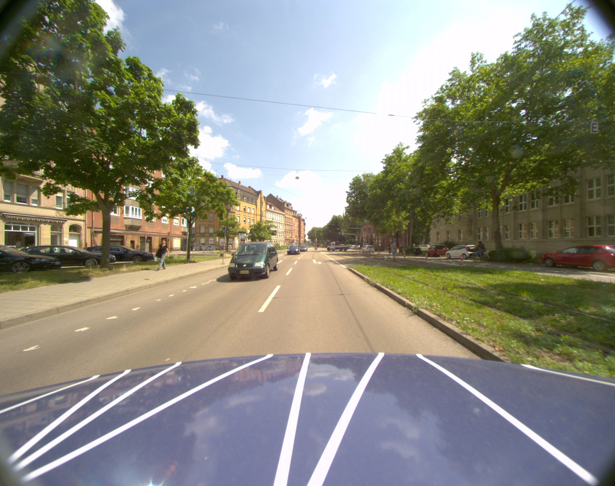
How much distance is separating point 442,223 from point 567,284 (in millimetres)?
39236

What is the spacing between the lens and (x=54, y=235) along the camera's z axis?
22.9m

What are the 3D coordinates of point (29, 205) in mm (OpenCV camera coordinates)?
(-26204, -3715, 20264)

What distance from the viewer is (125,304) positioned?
658cm

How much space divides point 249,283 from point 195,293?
2.24 metres

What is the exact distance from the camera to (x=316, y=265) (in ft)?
52.4

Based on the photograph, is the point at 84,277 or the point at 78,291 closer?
the point at 78,291

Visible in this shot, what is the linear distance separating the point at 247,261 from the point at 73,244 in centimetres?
2772

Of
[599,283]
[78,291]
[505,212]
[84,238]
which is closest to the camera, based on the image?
[78,291]

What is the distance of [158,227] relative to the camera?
119 feet

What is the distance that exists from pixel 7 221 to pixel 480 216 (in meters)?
55.2

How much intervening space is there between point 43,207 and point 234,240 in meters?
41.6

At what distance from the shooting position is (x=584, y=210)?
2064cm

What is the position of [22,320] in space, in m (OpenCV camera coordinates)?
(-6.37, 1.67, 4.80)

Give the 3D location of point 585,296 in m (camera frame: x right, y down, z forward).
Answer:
(7.89, 1.45, 6.14)

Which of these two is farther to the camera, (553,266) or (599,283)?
(553,266)

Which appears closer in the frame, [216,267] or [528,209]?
[216,267]

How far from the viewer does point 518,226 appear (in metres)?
27.3

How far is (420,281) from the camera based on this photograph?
8.69m

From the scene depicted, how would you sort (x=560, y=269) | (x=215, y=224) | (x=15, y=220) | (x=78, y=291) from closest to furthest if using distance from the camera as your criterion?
(x=78, y=291) < (x=560, y=269) < (x=15, y=220) < (x=215, y=224)

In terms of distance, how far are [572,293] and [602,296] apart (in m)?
0.80

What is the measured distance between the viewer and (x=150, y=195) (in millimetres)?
12641

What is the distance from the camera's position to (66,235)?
2308 cm
